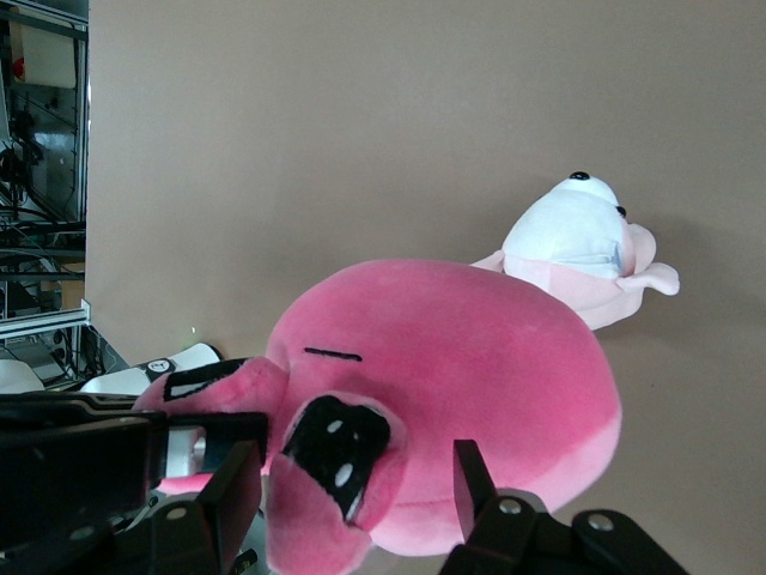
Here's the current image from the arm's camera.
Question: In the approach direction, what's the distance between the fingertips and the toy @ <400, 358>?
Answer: 1.5 inches

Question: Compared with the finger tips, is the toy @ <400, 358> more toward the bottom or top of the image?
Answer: top

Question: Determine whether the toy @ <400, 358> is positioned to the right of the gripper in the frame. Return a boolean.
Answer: true

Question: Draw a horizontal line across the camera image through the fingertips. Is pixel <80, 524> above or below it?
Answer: below

